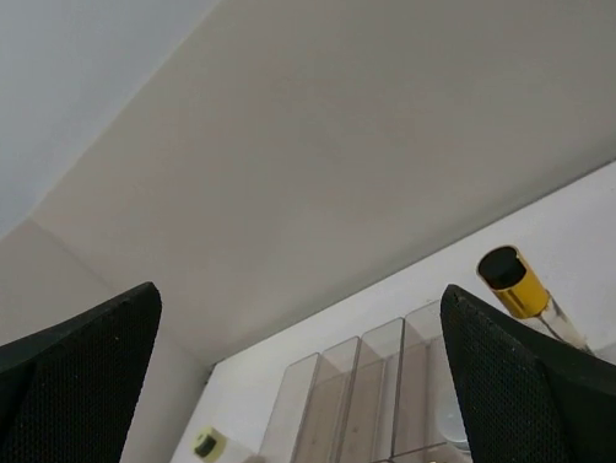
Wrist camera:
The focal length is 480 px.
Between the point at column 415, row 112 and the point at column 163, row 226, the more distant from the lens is the point at column 163, row 226.
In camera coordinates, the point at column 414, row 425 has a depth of 59.8 cm.
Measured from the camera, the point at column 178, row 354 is 119.1 cm away.
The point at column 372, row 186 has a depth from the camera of 84.5 cm.
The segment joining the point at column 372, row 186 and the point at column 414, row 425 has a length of 40.7 cm.
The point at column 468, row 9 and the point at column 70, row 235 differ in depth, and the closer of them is the point at column 468, row 9.
